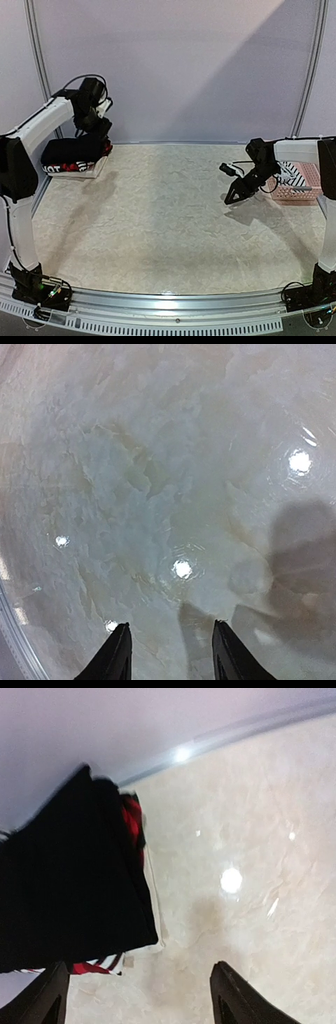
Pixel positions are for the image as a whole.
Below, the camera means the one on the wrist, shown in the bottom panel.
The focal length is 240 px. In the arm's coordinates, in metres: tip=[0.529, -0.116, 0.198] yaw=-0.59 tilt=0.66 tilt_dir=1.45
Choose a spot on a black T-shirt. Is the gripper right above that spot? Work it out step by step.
Black T-shirt: at (63, 898)
Going straight down, the gripper lands at: (196, 916)
Offset right in the image ≈ -0.140 m
Offset up in the image ≈ 0.026 m
Image right, in the arm's axes = (cos(yaw), sin(yaw)) = (cos(-0.59), sin(-0.59)) = (0.831, -0.556)
Image up, in the arm's axes = (-sin(yaw), cos(yaw)) = (0.556, 0.831)
Move = offset right * image right + offset up * image up = -0.140 * (0.831, -0.556) + 0.026 * (0.556, 0.831) = (-0.102, 0.099) m
Target = tip + move = (0.529, -0.116) + (-0.102, 0.099) = (0.427, -0.017) m
Distance to move = sqrt((-0.102)^2 + 0.099^2) = 0.142 m
Lined up (within 0.02 m)? 0.142 >= 0.02, so no
